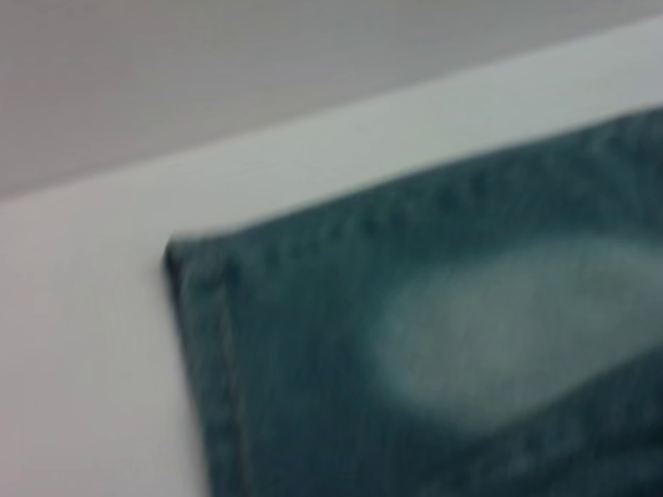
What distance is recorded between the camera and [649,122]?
476 mm

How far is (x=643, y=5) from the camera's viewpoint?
51.4 cm

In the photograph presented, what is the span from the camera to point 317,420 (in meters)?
0.34

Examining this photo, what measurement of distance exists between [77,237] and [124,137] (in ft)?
0.20

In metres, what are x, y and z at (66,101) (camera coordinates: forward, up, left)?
(0.394, 0.076, 0.137)

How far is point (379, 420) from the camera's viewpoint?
1.103 feet

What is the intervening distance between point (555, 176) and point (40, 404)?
0.990ft

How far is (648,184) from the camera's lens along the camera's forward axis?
0.44 m

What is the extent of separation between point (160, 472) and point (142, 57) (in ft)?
0.68

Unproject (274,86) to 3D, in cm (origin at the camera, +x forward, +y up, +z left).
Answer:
(44.1, 9.4, 3.3)

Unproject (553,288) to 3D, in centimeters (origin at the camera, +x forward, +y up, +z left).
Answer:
(38.9, -2.0, -11.3)

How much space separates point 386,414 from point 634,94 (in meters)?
0.28

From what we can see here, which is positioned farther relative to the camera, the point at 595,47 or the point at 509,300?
the point at 595,47

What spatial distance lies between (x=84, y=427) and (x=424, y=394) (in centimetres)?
15.2

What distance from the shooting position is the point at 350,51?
0.45 m

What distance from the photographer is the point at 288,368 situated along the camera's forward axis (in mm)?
356

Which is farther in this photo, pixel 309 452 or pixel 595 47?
pixel 595 47

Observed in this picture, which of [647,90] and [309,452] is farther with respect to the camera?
[647,90]

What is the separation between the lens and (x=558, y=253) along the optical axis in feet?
1.33

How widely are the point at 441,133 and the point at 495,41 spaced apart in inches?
2.97

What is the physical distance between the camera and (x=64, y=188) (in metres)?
0.44
